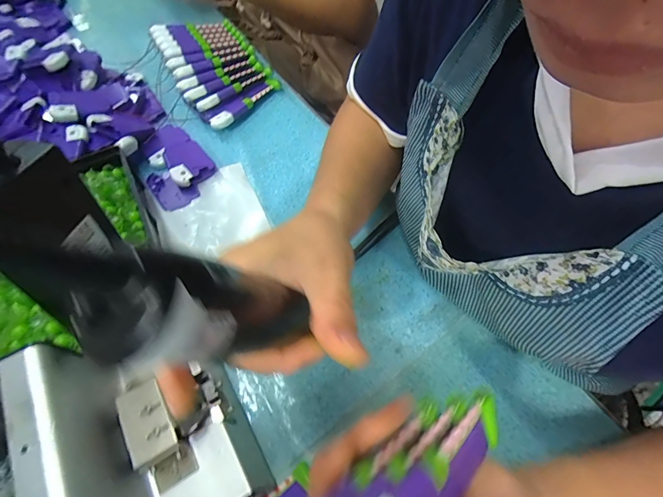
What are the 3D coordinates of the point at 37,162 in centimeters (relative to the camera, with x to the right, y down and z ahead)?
(-13.6, -4.0, 16.6)

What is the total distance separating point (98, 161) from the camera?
40.0 cm

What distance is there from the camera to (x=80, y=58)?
485 millimetres

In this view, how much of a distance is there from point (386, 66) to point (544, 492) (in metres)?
0.308

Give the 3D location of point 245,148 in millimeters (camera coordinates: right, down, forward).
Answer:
(-112, -130, 468)

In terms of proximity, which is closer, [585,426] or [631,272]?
[631,272]

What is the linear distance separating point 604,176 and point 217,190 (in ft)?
1.251

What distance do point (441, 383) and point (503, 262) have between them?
0.147 meters

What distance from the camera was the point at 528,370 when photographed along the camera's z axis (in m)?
0.318

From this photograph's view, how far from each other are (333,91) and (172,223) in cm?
54.2

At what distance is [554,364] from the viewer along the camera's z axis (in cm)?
31.7

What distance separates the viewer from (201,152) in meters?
0.455

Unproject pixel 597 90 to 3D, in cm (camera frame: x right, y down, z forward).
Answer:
(7.2, -4.2, 9.7)

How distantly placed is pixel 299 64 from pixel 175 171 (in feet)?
1.588

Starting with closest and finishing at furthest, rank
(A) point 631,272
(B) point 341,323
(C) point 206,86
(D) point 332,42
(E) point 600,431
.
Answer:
(B) point 341,323 → (A) point 631,272 → (E) point 600,431 → (C) point 206,86 → (D) point 332,42

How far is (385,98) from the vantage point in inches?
12.05

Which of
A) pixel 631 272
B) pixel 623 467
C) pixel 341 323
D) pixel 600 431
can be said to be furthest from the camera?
pixel 600 431

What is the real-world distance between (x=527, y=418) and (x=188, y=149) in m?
0.465

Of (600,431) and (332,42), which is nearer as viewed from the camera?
(600,431)

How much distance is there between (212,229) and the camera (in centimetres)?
40.8

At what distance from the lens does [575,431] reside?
29.2cm

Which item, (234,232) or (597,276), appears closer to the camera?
(597,276)

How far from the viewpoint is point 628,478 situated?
20.7cm
